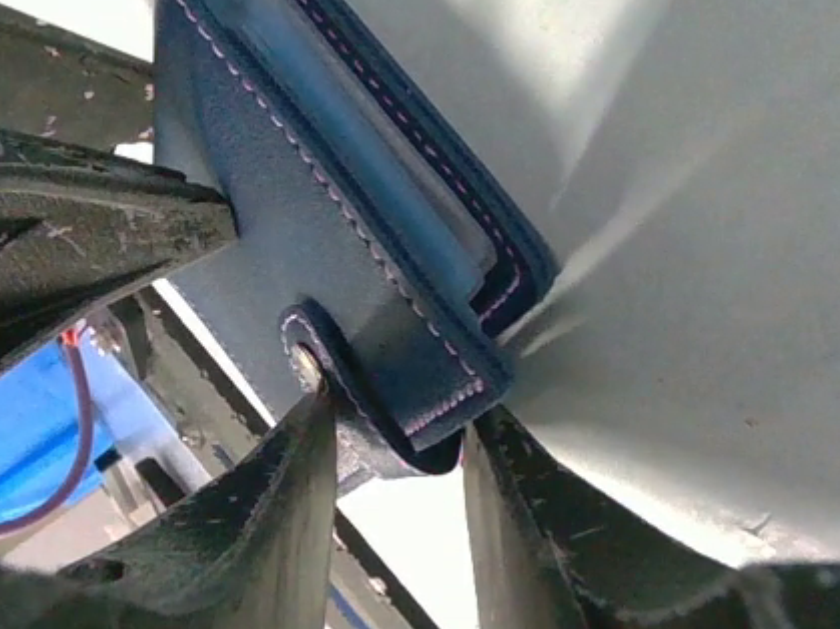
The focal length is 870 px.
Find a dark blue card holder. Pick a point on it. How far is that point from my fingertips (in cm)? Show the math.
Where the fingertips would meet: pixel (398, 404), depth ≈ 14.9 cm
Dark blue card holder: pixel (391, 249), depth ≈ 11.6 cm
Forward = object depth - fingertip depth = 11.6 - 14.9 = -3.3 cm
Right of the fingertips ≈ -0.1 cm
Down from the fingertips ≈ -2.5 cm
Total distance = sqrt(forward^2 + right^2 + down^2) = sqrt((-3.3)^2 + (-0.1)^2 + (-2.5)^2) = 4.1 cm
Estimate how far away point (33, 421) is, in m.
0.644
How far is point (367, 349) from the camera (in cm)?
13.4
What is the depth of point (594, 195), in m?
0.096
